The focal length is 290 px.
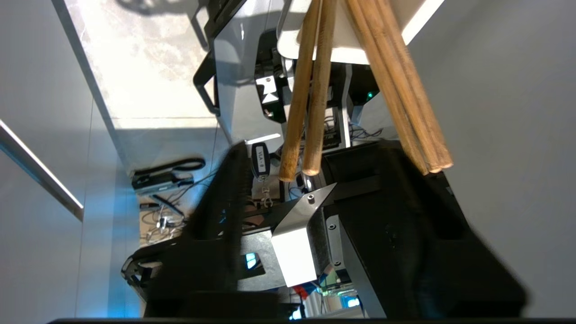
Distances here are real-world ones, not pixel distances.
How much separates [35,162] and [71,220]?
6.42 inches

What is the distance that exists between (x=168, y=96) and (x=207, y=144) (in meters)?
0.28

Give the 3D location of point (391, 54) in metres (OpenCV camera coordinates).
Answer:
(0.052, -0.056, 0.146)

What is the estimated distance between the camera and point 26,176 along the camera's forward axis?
432mm

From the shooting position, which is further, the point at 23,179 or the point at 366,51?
the point at 23,179

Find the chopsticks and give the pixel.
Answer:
(320,103)

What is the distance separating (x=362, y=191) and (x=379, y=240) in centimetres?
7.5

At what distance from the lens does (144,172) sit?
1.25 meters

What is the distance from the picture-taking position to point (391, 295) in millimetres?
315

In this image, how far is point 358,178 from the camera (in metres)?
0.44

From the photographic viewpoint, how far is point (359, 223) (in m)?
0.38

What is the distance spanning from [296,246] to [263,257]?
2.04 inches

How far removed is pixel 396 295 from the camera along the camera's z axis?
1.031ft

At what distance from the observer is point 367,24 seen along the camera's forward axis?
0.484 feet

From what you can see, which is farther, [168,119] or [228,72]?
[168,119]

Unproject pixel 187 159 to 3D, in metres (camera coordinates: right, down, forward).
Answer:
(-0.412, -0.027, 1.230)

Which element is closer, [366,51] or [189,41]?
[366,51]

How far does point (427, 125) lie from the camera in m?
0.14
